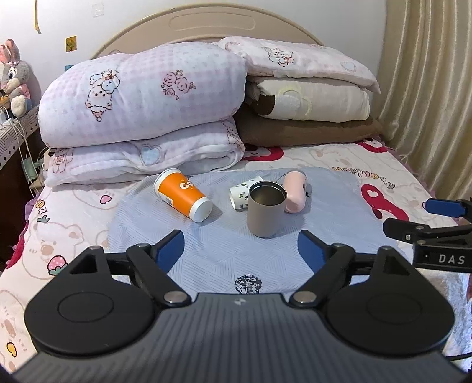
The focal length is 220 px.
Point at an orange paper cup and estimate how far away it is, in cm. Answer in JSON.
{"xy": [173, 186], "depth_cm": 48.9}
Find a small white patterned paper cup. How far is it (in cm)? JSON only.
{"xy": [239, 192], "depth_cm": 50.7}
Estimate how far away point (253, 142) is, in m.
0.76
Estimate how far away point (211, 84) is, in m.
0.52
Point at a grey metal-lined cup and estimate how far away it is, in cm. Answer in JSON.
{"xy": [268, 197], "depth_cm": 45.8}
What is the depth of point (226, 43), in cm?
72.5
